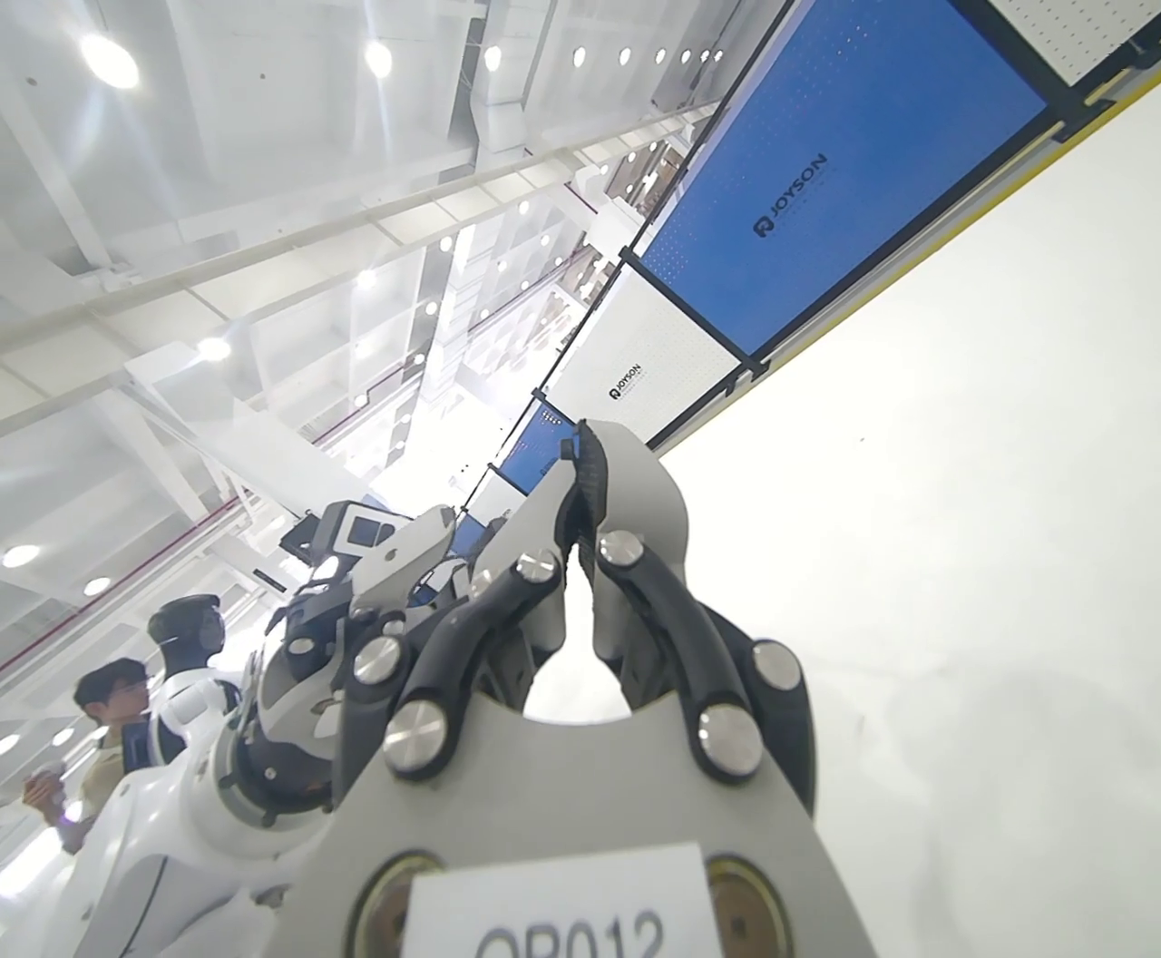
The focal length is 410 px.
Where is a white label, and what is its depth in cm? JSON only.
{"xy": [642, 903], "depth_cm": 4.3}
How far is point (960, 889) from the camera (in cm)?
10.9
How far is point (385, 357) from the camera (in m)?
4.885
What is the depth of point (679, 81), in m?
5.842
